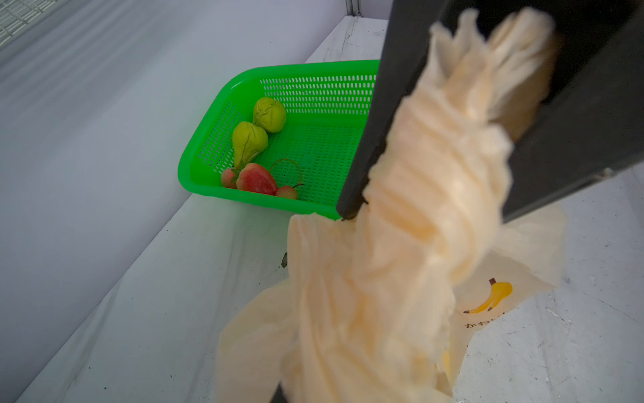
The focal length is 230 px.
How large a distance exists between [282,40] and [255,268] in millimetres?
481

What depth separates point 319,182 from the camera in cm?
40.4

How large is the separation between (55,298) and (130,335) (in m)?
0.145

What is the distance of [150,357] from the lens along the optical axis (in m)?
0.353

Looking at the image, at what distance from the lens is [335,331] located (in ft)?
0.220

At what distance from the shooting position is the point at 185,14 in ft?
1.221

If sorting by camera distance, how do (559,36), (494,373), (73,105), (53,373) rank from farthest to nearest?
1. (53,373)
2. (73,105)
3. (494,373)
4. (559,36)

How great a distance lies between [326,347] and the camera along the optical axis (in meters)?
0.066

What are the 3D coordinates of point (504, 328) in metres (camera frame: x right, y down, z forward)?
(0.215, 0.138, 0.257)

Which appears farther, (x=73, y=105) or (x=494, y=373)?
(x=73, y=105)

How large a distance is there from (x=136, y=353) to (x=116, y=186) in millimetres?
258

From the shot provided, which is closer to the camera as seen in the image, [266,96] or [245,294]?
[245,294]

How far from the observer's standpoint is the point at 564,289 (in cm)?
25.8

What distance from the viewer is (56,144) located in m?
0.316

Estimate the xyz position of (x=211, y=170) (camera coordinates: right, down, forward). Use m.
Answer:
(-0.195, -0.049, 0.424)

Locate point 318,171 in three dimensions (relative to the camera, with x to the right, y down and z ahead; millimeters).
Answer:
(4, -47, 416)

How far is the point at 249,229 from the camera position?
1.335ft

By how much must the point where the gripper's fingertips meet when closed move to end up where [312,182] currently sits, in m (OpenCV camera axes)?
(-0.007, -0.079, 0.314)

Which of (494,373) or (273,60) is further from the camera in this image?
(273,60)

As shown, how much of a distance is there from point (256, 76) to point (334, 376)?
486 millimetres

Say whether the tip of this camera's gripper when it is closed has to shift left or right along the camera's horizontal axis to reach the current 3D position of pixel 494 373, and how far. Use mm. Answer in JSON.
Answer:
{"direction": "right", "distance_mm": 193}

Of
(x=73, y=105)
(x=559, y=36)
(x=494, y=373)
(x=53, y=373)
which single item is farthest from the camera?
(x=53, y=373)

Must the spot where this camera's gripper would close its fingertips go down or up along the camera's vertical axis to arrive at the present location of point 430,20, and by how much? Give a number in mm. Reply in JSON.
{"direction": "up", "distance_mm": 94}

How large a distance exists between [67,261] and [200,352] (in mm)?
274

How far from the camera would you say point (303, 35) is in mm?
572

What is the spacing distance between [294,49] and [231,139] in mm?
286

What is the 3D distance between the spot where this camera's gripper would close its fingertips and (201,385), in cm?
33.4
